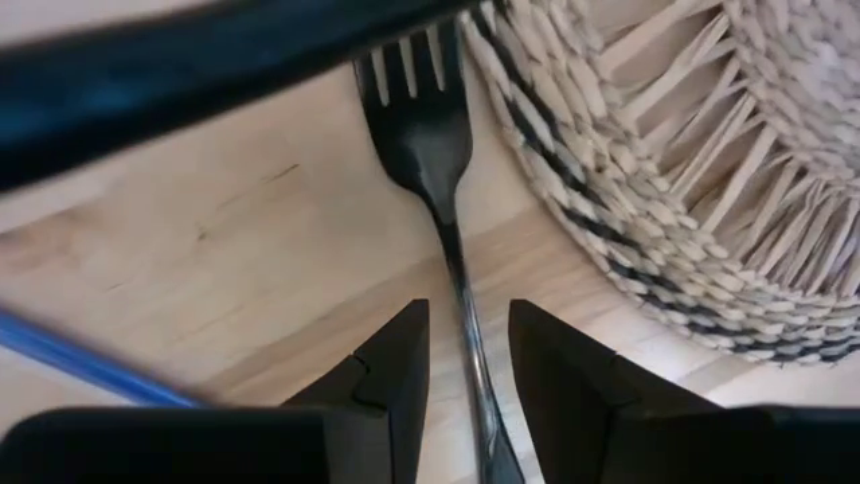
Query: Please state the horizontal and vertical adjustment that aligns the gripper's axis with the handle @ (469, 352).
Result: Right by 0.002 m and down by 0.027 m.
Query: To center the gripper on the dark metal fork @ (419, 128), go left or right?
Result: Left.
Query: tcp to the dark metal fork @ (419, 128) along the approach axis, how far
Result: 0.020 m.
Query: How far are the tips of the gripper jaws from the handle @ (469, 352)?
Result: 0.038 m.
